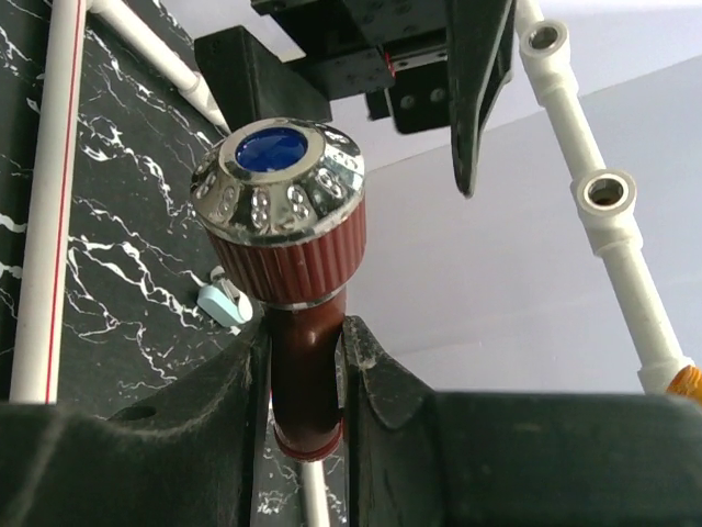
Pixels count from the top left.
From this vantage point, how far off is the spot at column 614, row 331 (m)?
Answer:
0.735
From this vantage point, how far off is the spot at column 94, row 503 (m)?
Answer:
0.040
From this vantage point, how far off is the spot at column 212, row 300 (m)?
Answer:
0.474
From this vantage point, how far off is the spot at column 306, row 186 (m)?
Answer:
0.094
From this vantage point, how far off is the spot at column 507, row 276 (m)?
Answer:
0.824
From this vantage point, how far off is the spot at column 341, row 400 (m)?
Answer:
0.132
